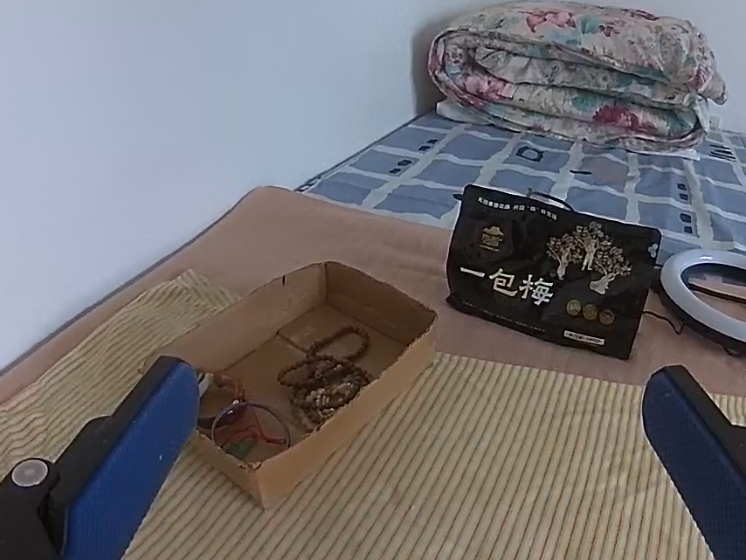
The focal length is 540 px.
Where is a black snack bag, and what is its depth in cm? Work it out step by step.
Location: (569, 278)
Opposite edges: (530, 333), (566, 206)
Apparent size = sqrt((566 - 530)^2 + (333 - 206)^2) = 132 px
Physical size ≈ 15.2 cm
Depth = focal length * physical size / apparent size = 540 * 15.2 / 132 = 62.2 cm
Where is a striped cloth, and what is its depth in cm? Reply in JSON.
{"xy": [500, 558], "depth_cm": 34.5}
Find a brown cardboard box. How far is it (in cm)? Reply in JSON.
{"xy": [272, 325], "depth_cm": 57.1}
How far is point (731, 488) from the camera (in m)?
0.070
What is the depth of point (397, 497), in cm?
39.9
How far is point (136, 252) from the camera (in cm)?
67.2
